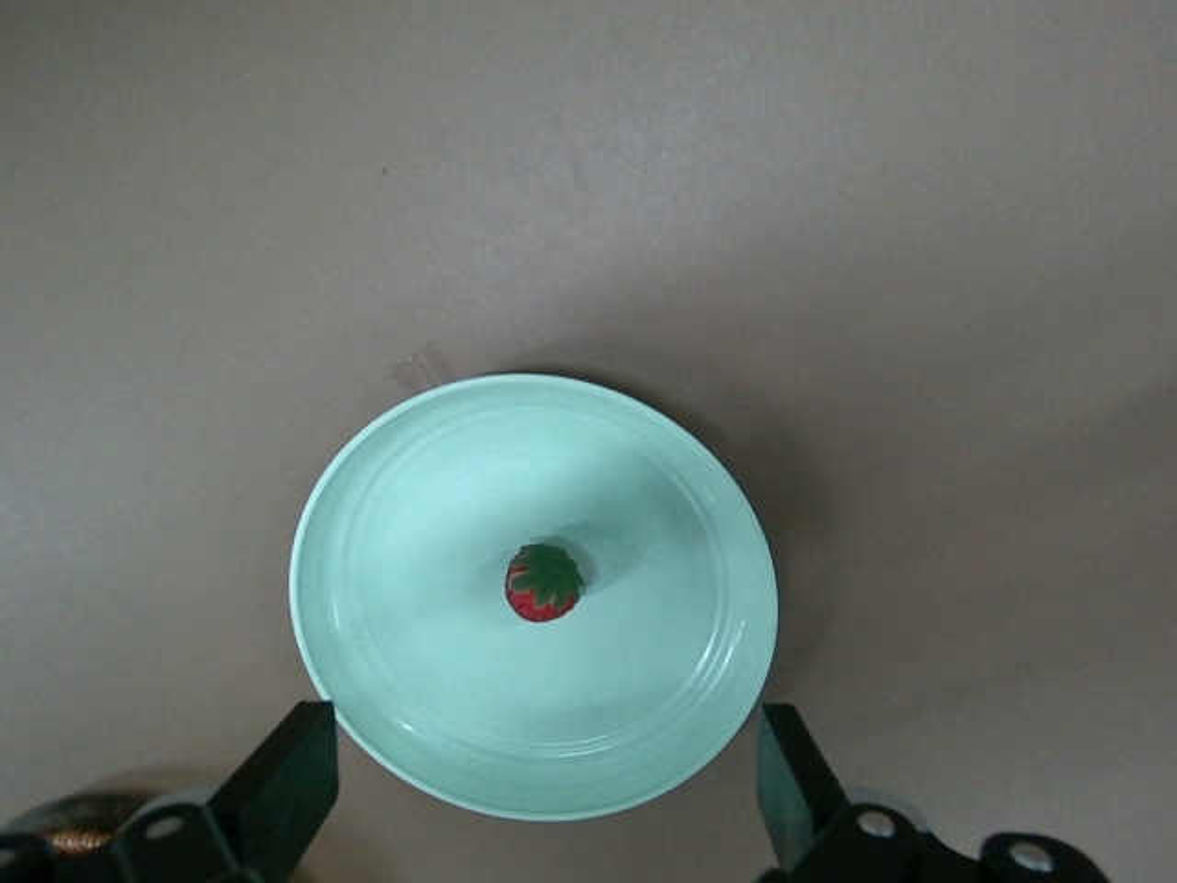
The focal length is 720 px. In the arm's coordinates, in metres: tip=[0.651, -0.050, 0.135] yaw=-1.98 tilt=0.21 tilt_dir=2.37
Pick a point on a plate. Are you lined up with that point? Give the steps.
Plate: at (578, 716)
Where the gripper would land: (592, 510)
Offset right in the image: about -0.008 m
Offset up in the image: about -0.096 m
Image right, in the arm's axes = (cos(yaw), sin(yaw)) = (cos(-1.98), sin(-1.98)) = (-0.398, -0.917)
Image up, in the arm's axes = (-sin(yaw), cos(yaw)) = (0.917, -0.398)
Move = offset right * image right + offset up * image up = -0.008 * (-0.398, -0.917) + (-0.096) * (0.917, -0.398) = (-0.085, 0.046) m
New position = tip + move = (0.651, -0.050) + (-0.085, 0.046) = (0.566, -0.004) m
Distance to move = sqrt((-0.085)^2 + 0.046^2) = 0.097 m
Lined up (within 0.02 m)? 0.097 >= 0.02, so no
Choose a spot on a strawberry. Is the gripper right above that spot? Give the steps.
Strawberry: at (545, 580)
Where the gripper would land: (592, 510)
Offset right in the image: about -0.018 m
Offset up in the image: about -0.021 m
Image right, in the arm's axes = (cos(yaw), sin(yaw)) = (cos(-1.98), sin(-1.98)) = (-0.398, -0.917)
Image up, in the arm's axes = (-sin(yaw), cos(yaw)) = (0.917, -0.398)
Move = offset right * image right + offset up * image up = -0.018 * (-0.398, -0.917) + (-0.021) * (0.917, -0.398) = (-0.012, 0.025) m
New position = tip + move = (0.651, -0.050) + (-0.012, 0.025) = (0.639, -0.025) m
Distance to move = sqrt((-0.012)^2 + 0.025^2) = 0.028 m
Lined up (within 0.02 m)? 0.028 >= 0.02, so no
